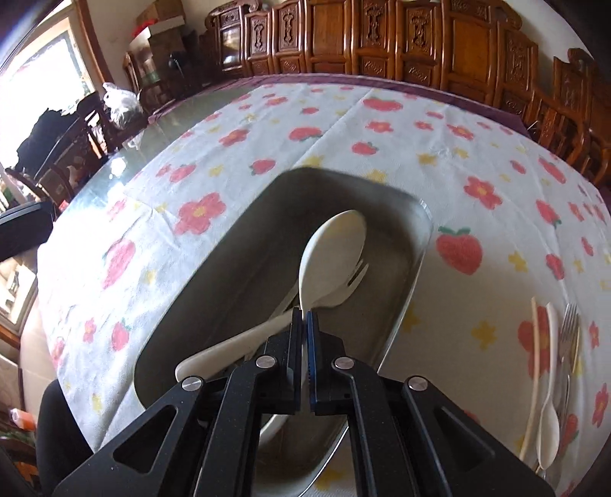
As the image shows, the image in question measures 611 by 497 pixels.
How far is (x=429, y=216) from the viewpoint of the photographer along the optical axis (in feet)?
0.446

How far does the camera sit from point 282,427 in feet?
0.419

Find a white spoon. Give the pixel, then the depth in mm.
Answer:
(332,252), 143 mm

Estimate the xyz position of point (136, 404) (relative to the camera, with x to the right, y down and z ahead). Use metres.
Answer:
(-0.148, 0.129, 0.138)

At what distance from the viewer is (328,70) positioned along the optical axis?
3.079 feet

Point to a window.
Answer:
[34, 88]

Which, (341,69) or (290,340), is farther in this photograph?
(341,69)

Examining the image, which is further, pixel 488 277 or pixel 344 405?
pixel 488 277

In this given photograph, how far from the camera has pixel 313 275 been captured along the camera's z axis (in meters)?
0.138

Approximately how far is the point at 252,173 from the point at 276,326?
0.699 ft

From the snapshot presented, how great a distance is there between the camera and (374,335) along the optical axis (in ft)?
0.507

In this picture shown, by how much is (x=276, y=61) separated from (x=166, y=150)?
43.84 inches

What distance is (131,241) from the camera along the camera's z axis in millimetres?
251

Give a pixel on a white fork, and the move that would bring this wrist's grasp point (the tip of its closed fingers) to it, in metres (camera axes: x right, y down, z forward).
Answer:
[238,339], offset (-0.036, 0.007, -0.010)

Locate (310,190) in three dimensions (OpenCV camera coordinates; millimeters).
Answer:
(5, -57, 194)

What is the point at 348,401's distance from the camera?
0.064 m

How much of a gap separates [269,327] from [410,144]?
0.986 ft

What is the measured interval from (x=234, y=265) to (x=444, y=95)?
1051mm

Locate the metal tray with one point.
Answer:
(416, 267)

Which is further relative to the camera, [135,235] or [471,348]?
[135,235]

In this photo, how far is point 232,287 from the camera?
0.573 feet
